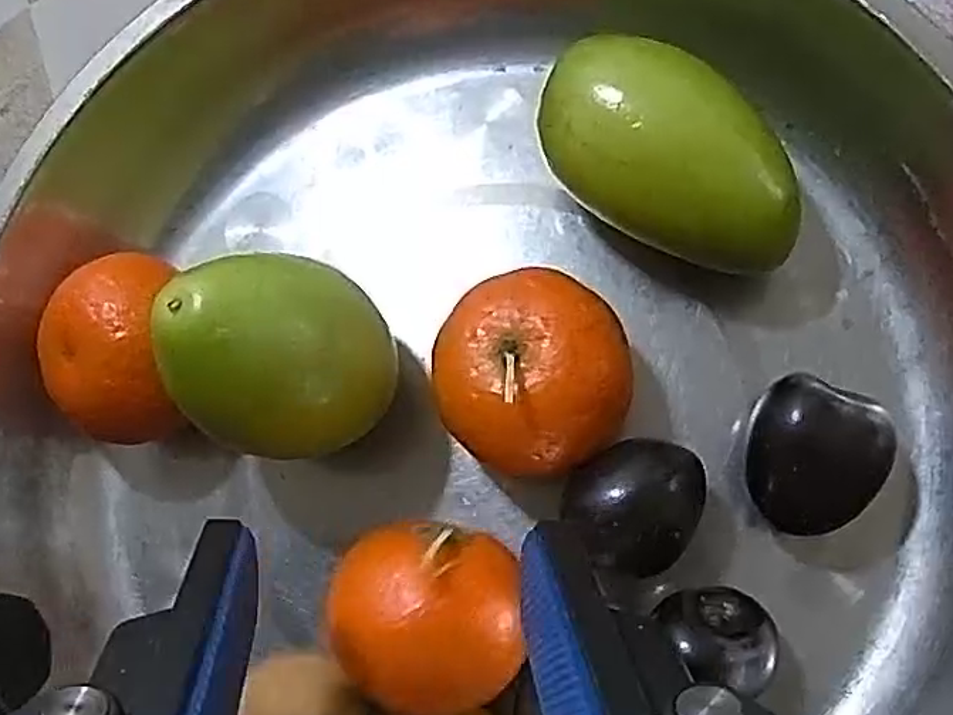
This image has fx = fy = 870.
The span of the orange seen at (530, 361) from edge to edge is 3.4 centimeters.
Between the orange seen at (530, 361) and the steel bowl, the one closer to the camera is the orange.
